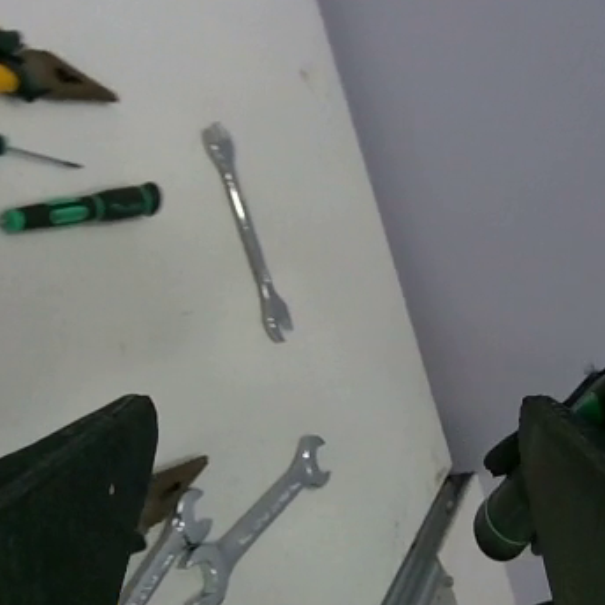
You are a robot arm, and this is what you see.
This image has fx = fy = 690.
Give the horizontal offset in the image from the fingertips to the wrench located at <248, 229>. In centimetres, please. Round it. Left: 7 centimetres.
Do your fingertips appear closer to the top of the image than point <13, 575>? Yes.
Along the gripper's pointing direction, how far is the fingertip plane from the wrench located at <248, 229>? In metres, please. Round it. About 0.28 metres.
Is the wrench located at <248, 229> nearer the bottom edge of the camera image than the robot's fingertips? No.
